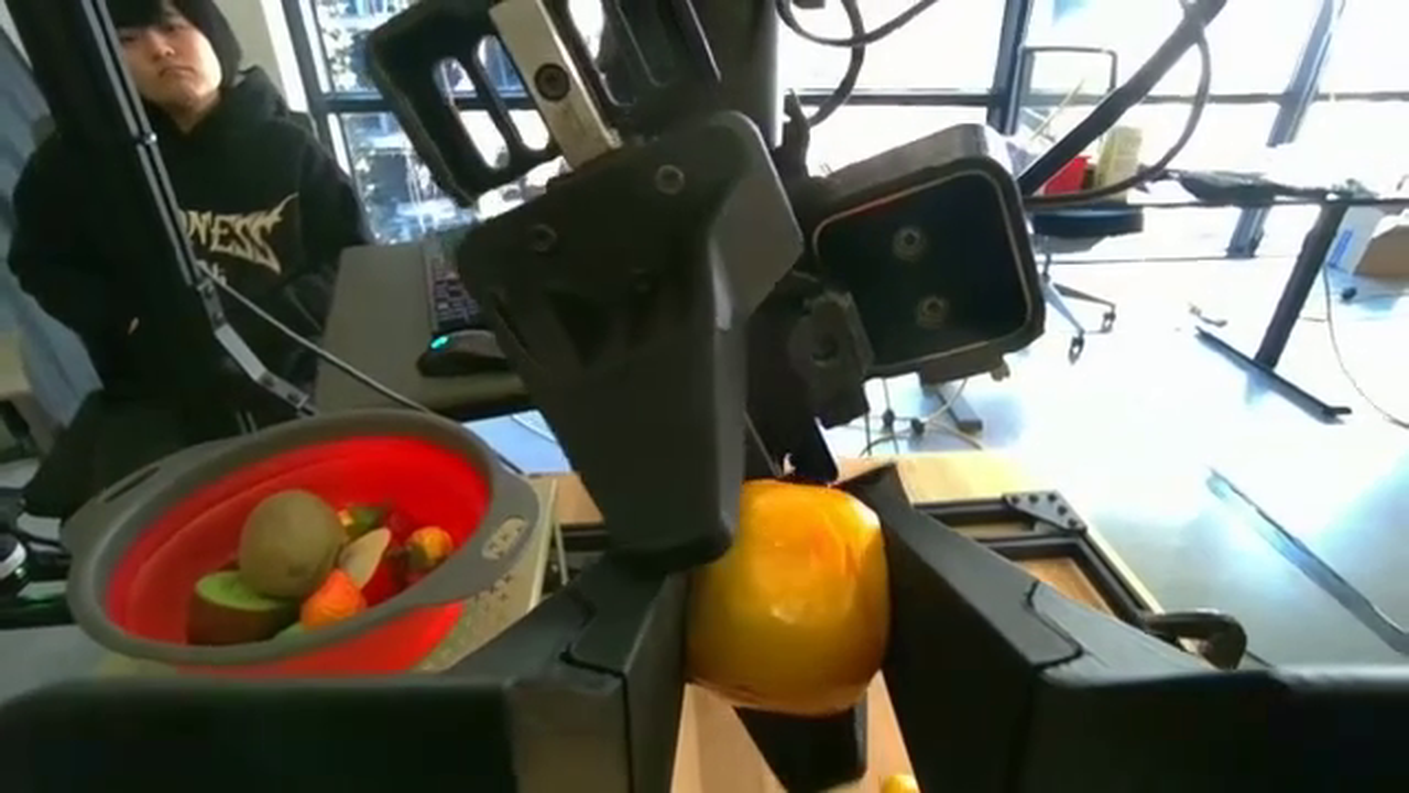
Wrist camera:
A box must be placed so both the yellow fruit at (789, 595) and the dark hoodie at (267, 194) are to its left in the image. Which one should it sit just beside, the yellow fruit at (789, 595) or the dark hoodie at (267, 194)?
the yellow fruit
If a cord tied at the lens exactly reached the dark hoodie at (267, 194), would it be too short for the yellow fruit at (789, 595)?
no
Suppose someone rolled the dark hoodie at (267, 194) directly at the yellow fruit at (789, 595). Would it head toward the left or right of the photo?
right
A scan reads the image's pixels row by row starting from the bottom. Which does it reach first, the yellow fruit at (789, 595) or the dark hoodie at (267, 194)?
the yellow fruit
